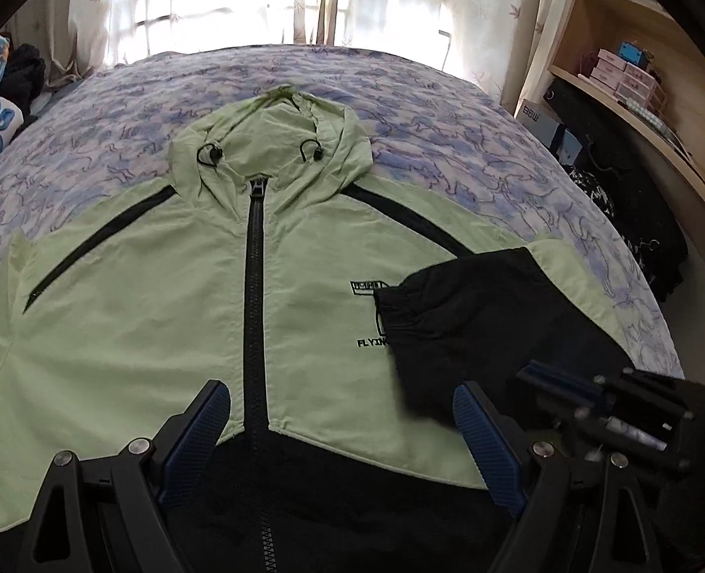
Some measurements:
* **distance camera to the surface at (215, 142) (metres):** 0.304
* **more remote of the surface at (493, 411) and the surface at (468, 308):** surface at (468, 308)
* **depth of the surface at (268, 320) (metres):** 0.211
* **the surface at (208, 307) distance to camera (metres):** 0.208
* **the surface at (281, 92) depth (metres):** 0.419
